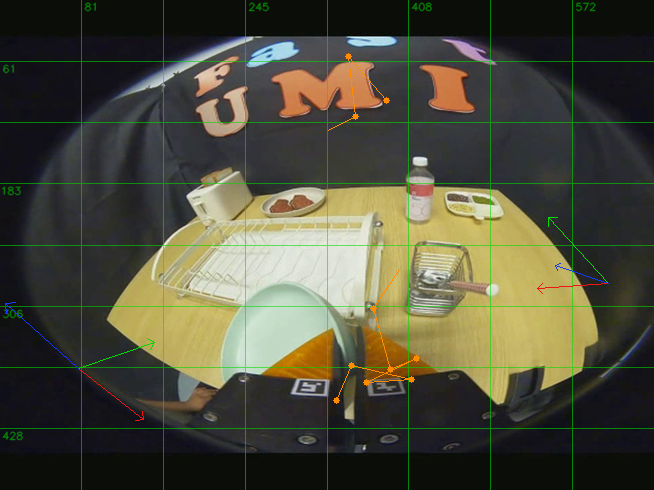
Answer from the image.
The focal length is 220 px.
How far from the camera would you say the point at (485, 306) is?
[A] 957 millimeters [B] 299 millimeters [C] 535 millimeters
B
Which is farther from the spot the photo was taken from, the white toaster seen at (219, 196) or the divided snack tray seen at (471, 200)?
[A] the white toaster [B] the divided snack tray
A
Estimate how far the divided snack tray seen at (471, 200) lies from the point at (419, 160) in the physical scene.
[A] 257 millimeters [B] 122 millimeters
A
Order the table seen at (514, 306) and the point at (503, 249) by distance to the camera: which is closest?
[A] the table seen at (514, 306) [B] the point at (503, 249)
A
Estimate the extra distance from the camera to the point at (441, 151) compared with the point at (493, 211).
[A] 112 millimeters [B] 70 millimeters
A
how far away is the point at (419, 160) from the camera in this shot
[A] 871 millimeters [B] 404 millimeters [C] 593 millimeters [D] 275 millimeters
B
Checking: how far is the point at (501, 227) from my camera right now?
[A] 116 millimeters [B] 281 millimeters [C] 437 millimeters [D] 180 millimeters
C
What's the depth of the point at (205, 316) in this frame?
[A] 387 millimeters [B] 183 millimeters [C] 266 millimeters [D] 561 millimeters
A
